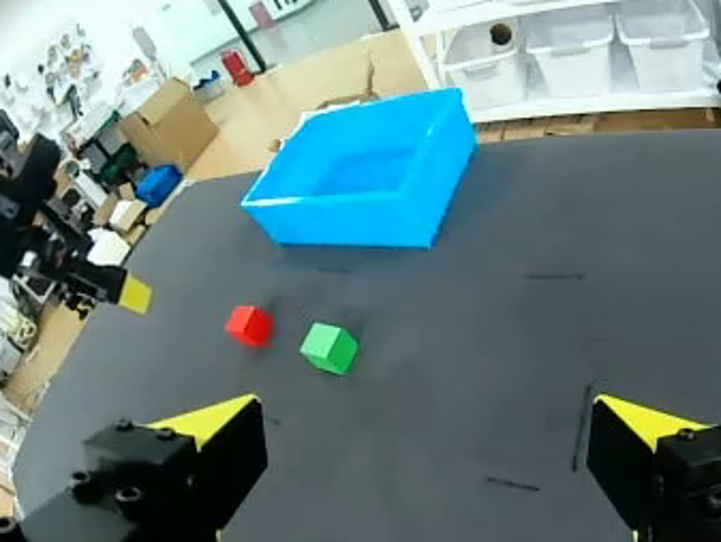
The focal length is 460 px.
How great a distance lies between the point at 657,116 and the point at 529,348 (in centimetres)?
148.0

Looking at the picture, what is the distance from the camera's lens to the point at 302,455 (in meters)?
0.337

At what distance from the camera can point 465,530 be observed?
0.781ft

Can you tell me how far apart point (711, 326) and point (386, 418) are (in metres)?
0.236

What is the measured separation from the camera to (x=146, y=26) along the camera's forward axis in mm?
3898

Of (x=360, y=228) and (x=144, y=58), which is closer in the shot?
(x=360, y=228)

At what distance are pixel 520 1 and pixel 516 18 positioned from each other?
169 mm

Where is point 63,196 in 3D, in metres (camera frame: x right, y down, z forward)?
(-2.542, -0.565, 3.176)

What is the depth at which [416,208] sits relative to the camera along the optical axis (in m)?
0.387

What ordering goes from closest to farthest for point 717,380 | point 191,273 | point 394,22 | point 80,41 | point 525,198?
point 717,380 → point 525,198 → point 191,273 → point 394,22 → point 80,41

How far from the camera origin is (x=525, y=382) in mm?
281

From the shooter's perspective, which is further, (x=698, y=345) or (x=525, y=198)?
(x=525, y=198)

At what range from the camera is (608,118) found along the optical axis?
1377mm

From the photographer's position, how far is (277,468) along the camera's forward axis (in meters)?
0.339

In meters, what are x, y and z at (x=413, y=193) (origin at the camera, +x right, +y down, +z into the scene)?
(0.045, -0.066, 0.384)

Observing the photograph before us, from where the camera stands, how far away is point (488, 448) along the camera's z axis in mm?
265

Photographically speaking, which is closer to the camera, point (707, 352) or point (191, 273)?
point (707, 352)

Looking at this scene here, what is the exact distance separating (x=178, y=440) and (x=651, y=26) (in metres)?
1.593

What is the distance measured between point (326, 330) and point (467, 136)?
25.2 cm

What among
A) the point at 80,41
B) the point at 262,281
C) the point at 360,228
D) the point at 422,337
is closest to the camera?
the point at 422,337

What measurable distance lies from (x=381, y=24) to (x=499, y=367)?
11.923ft

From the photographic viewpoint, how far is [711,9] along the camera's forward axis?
39.85 inches

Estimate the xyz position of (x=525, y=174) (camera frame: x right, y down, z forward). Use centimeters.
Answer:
(15.7, -9.3, 40.8)
